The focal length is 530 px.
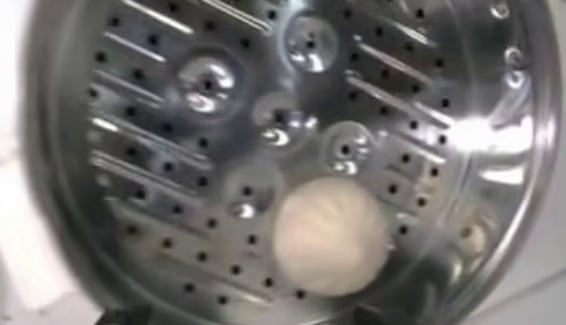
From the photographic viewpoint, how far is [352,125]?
368mm

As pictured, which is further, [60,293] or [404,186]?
[404,186]

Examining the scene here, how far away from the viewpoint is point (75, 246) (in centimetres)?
26.6

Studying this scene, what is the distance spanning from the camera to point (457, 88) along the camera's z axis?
389 millimetres

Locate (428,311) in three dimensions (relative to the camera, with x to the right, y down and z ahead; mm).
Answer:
(86, 90, 325)

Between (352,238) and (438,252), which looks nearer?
(352,238)

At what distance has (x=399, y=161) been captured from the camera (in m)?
0.38

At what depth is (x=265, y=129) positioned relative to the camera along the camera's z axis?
1.150 feet

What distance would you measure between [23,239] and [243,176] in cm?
14.1

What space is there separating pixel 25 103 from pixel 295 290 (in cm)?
21.2

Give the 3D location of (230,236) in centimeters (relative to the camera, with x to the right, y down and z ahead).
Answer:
(-3.6, 4.9, 34.9)

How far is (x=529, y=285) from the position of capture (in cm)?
60.7

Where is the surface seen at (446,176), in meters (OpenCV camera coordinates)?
(0.115, 0.010, 0.391)

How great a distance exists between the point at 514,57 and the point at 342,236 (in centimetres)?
15.2

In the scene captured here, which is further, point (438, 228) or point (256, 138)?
point (438, 228)

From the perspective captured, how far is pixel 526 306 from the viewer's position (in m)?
0.60

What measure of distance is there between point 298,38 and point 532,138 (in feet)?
0.51

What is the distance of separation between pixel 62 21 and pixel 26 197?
99 millimetres

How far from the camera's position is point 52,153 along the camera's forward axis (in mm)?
281

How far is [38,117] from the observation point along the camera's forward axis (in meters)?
0.25

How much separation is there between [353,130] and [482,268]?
11.8 centimetres

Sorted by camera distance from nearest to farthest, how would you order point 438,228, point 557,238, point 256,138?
point 256,138 → point 438,228 → point 557,238

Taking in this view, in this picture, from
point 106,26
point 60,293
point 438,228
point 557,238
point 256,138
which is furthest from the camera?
point 557,238
